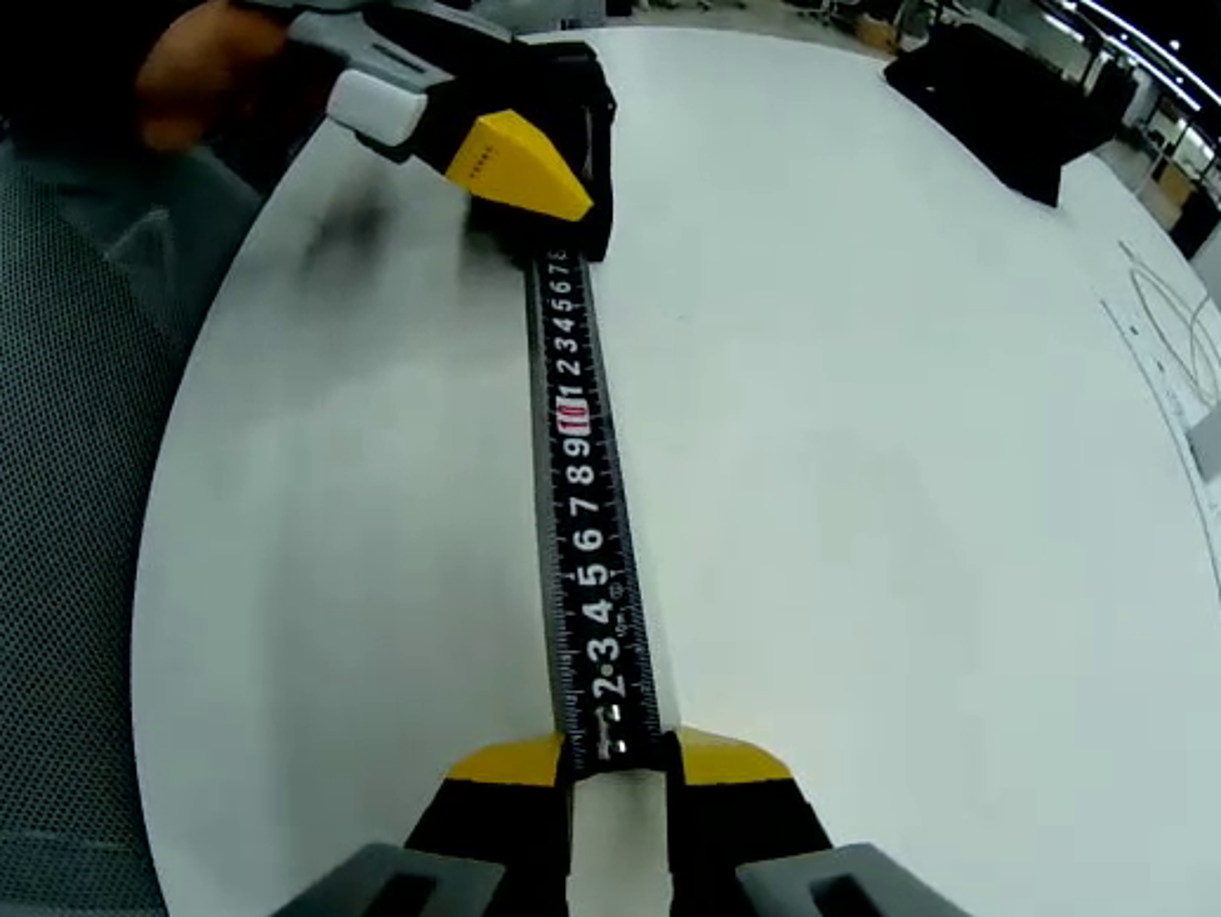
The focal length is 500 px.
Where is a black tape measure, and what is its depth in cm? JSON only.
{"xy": [592, 597], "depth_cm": 12.5}
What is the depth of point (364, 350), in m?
0.18
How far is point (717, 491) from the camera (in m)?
0.15
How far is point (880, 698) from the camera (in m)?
0.12
